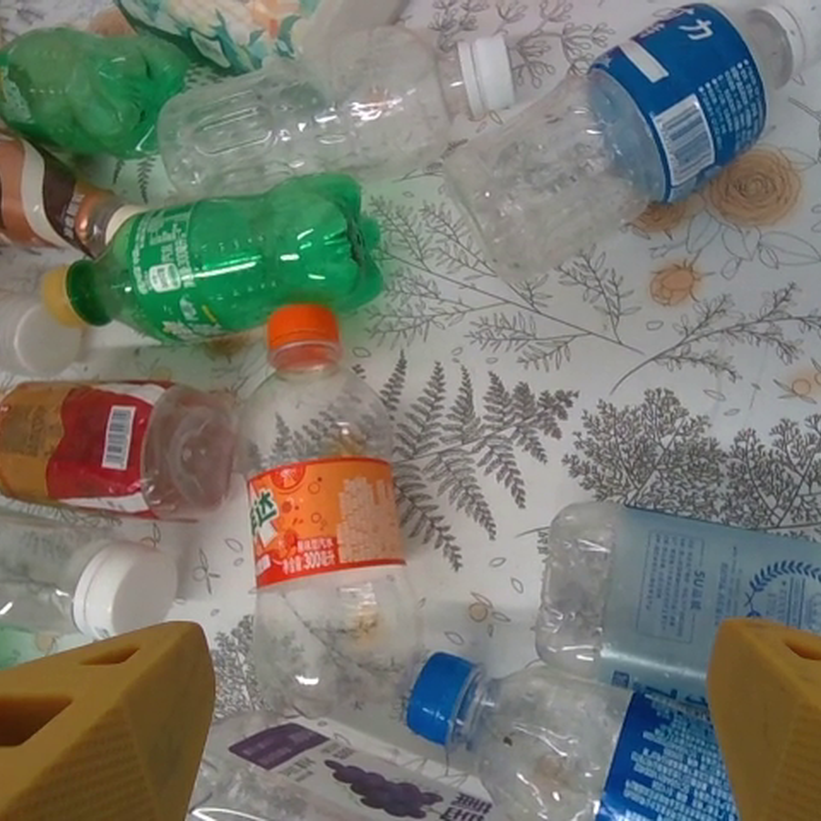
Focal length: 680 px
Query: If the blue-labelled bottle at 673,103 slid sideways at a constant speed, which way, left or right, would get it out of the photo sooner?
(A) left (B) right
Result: B
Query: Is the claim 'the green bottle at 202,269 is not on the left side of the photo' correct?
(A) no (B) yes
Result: A
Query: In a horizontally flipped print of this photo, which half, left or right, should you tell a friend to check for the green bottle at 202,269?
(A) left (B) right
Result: B
